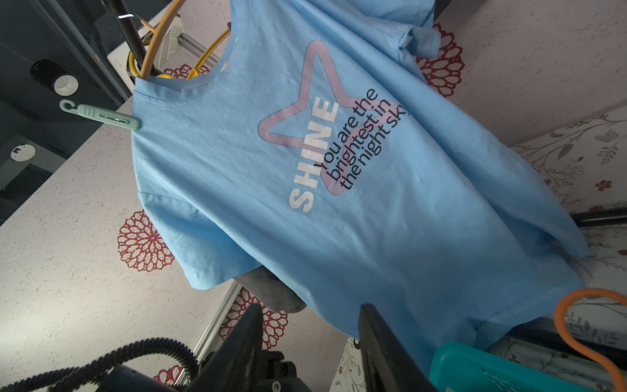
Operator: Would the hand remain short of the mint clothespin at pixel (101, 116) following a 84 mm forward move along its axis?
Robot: Yes.
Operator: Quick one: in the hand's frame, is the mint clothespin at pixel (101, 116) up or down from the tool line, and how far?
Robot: 1.9 in up.
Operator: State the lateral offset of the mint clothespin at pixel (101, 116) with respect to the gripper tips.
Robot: 9.7 in left.
